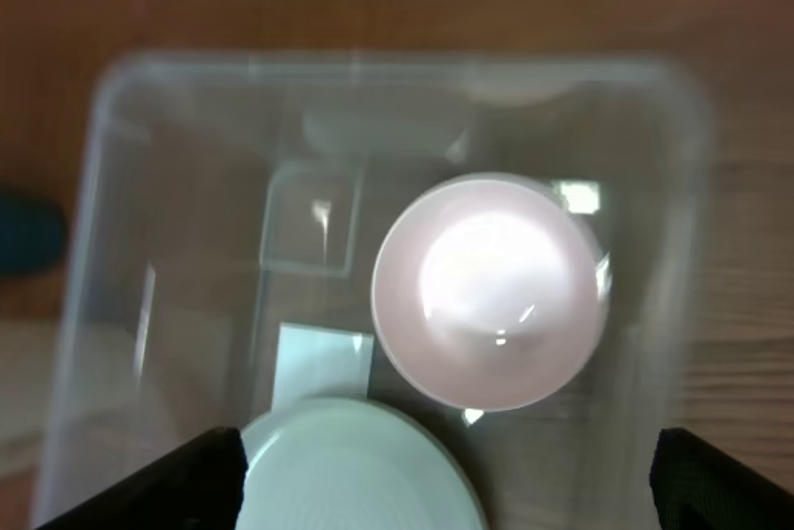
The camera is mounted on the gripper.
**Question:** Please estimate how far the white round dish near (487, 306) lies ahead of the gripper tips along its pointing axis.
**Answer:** 6.1 inches.

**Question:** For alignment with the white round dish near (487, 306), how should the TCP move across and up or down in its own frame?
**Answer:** 0.9 inches to the right / 2.0 inches down.

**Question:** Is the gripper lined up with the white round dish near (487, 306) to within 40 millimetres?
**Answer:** No.

